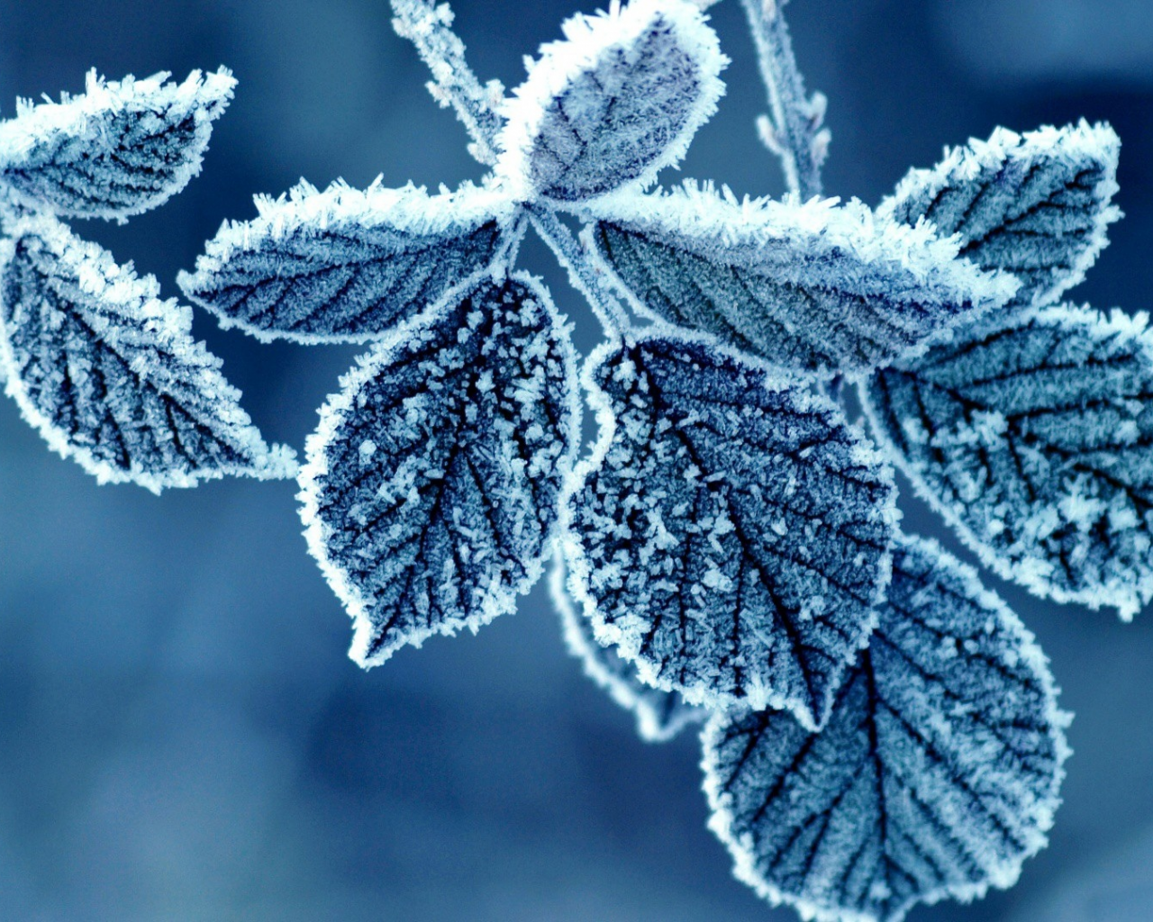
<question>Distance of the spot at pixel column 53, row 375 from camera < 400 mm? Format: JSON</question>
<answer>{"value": true}</answer>
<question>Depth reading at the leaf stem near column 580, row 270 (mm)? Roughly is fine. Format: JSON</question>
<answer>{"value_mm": 165}</answer>
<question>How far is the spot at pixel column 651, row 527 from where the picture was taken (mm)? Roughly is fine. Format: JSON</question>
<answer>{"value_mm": 160}</answer>
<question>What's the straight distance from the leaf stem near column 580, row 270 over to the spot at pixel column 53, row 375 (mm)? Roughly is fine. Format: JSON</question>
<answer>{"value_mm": 67}</answer>
